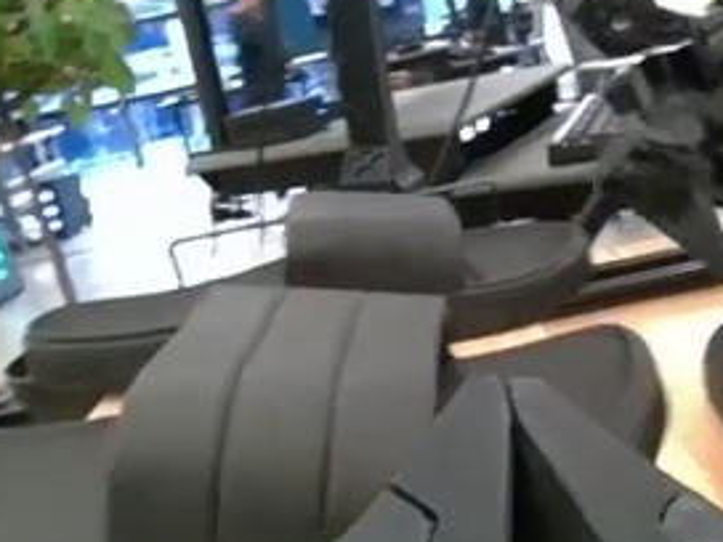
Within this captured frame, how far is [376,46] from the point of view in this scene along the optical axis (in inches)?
27.73

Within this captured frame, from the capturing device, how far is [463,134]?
1195 mm

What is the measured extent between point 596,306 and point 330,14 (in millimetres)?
346

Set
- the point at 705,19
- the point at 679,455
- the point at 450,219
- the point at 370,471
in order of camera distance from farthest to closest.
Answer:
1. the point at 705,19
2. the point at 679,455
3. the point at 450,219
4. the point at 370,471

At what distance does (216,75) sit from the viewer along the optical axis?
1337mm

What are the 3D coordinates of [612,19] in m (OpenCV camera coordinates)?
(0.186, -0.186, 0.621)

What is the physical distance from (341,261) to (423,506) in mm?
287

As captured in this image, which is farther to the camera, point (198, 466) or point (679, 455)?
point (679, 455)

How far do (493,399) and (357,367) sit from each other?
0.12 meters

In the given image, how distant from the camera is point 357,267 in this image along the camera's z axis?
0.36 m

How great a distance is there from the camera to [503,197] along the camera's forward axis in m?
1.06

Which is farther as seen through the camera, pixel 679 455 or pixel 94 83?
pixel 94 83

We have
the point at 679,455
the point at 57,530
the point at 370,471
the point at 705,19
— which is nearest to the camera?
the point at 370,471

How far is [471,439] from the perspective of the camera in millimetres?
84

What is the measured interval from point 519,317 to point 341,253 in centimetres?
8.0

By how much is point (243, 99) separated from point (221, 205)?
0.17 meters

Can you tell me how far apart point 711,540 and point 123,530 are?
15.4 centimetres

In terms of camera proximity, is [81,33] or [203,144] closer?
[81,33]

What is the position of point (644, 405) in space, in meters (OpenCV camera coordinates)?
(0.071, 0.034, 0.211)

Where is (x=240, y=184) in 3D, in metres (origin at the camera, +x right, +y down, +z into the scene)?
(-0.182, -0.132, 1.331)

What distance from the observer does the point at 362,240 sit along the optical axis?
36.0 centimetres

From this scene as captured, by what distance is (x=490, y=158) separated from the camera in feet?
3.97

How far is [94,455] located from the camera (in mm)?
259
